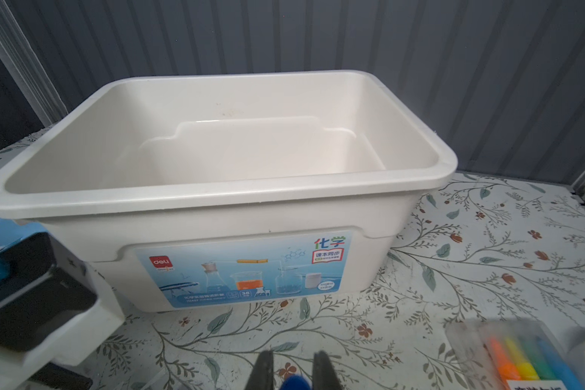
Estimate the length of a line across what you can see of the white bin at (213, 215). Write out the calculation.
Real size ≈ 26.1 cm
Opposite edges: (214, 76), (222, 303)
Apparent size = √((222 - 214)² + (303 - 76)²) = 227 px
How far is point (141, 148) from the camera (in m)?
0.340
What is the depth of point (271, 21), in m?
0.438
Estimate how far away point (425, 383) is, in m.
0.239
